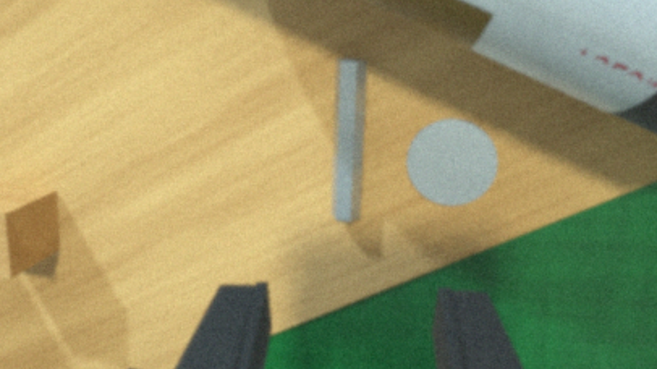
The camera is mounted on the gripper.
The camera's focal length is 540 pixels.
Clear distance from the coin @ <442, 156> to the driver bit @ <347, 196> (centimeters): 1.3 cm
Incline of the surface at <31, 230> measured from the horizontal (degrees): 90 deg
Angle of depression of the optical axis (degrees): 68 deg
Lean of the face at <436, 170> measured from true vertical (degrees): 90 deg
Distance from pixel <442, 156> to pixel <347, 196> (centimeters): 3.0 cm
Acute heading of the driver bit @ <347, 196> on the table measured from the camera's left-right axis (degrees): 89 deg
